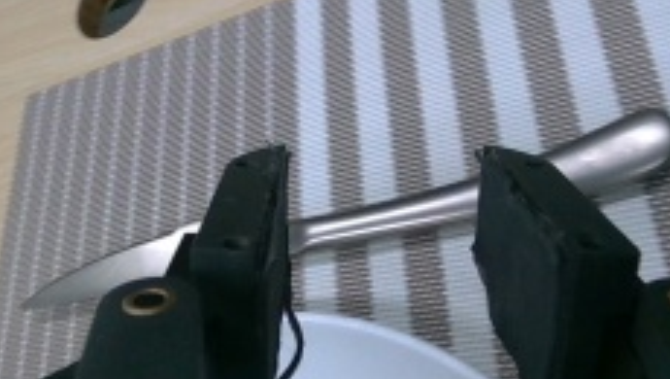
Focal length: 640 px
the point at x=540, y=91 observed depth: 19 cm
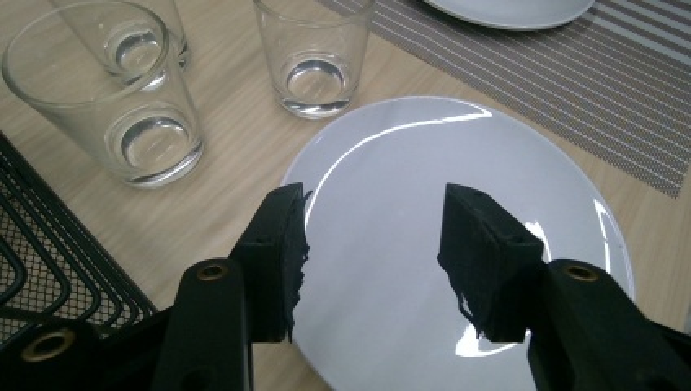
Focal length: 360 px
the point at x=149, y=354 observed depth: 6 cm
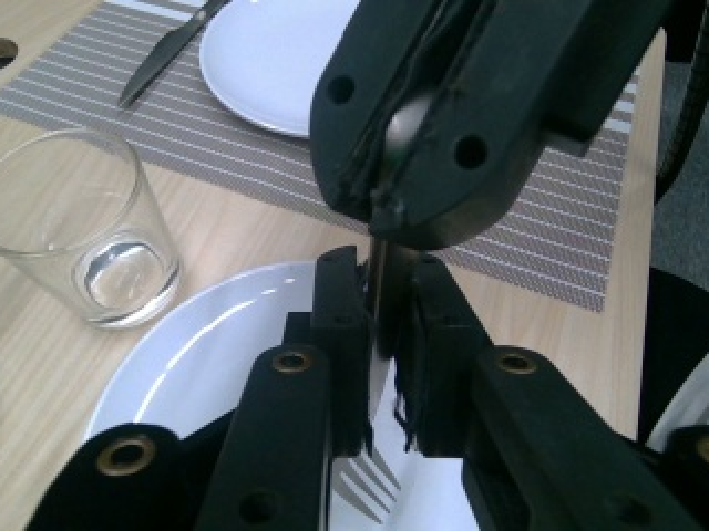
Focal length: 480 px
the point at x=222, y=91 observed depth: 34 cm
